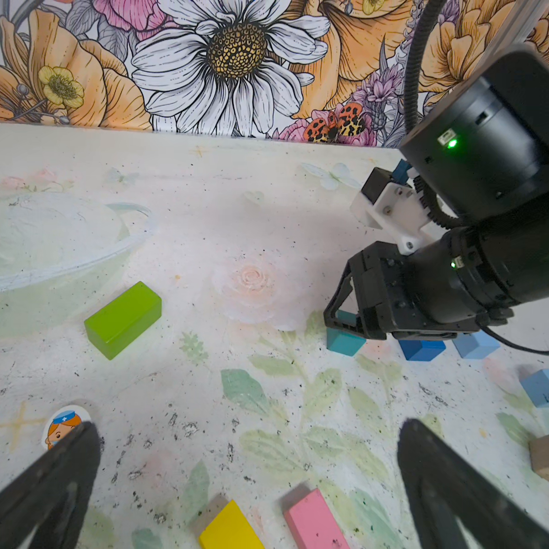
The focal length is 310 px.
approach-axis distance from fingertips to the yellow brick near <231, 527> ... 4.9 cm
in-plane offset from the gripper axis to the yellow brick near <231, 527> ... Left by 1.2 cm, then down by 15.2 cm
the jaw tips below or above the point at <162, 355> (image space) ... Below
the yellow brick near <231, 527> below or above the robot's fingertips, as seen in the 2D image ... Below
